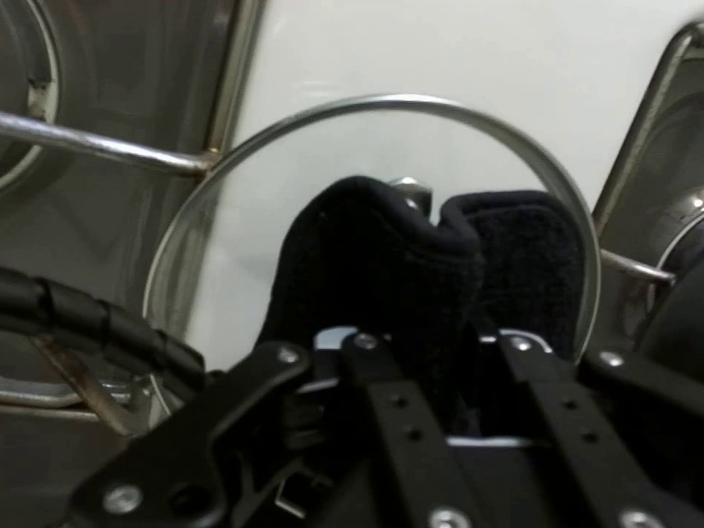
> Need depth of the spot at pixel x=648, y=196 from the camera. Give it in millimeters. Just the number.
277
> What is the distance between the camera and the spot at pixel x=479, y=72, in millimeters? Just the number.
218
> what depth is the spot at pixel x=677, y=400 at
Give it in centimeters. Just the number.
11.1
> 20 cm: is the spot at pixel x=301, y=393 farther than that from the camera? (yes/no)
No
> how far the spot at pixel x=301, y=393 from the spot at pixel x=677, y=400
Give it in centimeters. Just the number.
7.5
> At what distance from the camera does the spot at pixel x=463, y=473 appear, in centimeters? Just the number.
7.9
